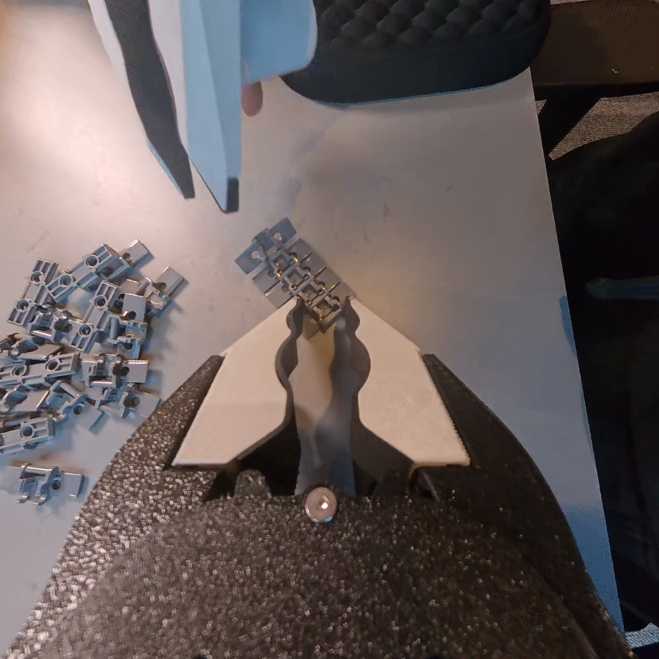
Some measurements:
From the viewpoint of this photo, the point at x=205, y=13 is 2.8 inches away.
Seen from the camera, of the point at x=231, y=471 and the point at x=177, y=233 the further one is the point at x=177, y=233.
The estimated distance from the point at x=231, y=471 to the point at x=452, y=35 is 9.9 inches.
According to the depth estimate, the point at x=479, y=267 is 6.5 inches from the camera.
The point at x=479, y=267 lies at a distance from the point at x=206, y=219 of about 6.5 inches.
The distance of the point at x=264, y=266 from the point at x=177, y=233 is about 2.2 inches.
